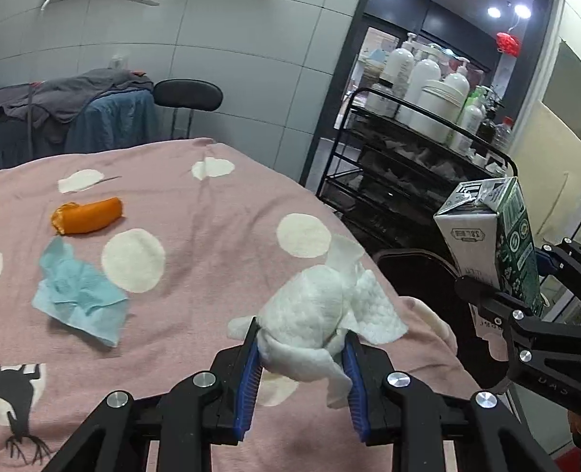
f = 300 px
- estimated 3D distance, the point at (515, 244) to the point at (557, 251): 0.065 m
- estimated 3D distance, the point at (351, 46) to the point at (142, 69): 0.963 m
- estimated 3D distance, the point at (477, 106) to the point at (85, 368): 0.893 m
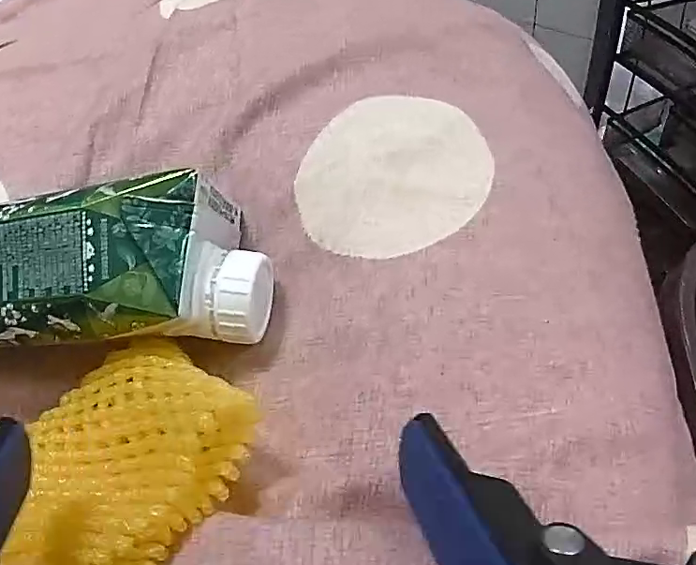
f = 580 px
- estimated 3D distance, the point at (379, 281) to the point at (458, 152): 0.057 m
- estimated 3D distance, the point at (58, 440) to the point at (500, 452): 0.116 m
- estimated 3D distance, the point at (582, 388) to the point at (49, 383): 0.175 m
